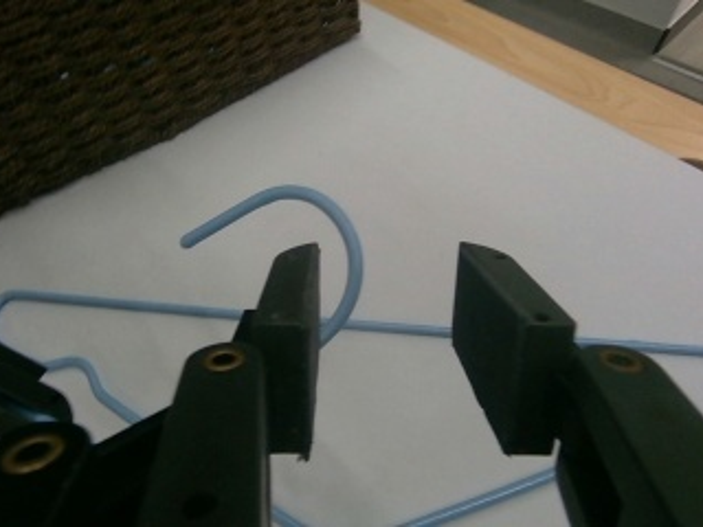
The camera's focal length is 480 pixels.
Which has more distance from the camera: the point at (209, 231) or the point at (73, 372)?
The point at (209, 231)
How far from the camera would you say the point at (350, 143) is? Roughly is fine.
Approximately 32 centimeters
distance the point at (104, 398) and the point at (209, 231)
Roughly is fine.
Approximately 11 centimeters
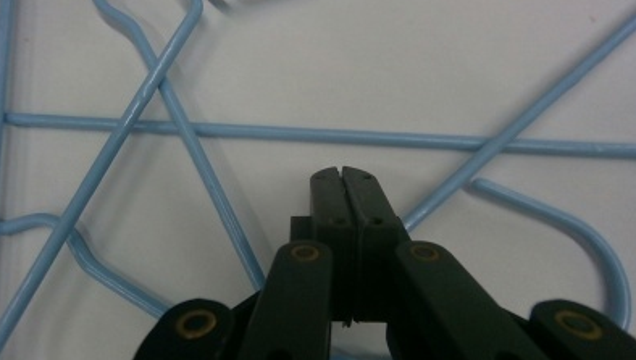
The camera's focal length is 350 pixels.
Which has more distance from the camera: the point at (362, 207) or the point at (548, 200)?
The point at (548, 200)
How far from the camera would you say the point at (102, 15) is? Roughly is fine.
Approximately 13 centimeters
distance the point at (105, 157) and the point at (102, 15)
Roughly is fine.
Approximately 6 centimeters
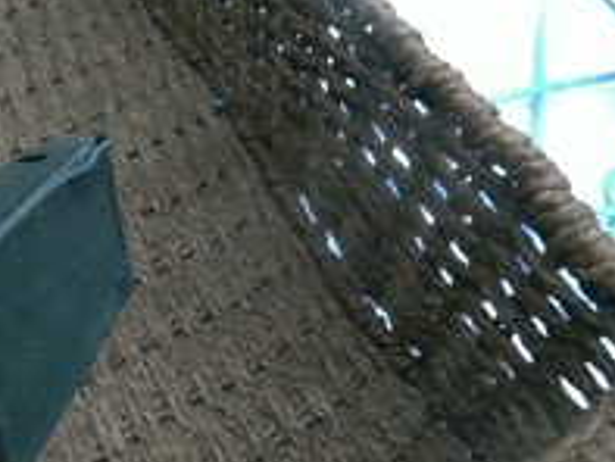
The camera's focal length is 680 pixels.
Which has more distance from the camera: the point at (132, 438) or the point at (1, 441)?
The point at (132, 438)
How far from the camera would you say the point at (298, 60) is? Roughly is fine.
Approximately 21 centimeters
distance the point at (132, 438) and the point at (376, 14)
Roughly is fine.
Approximately 15 centimeters
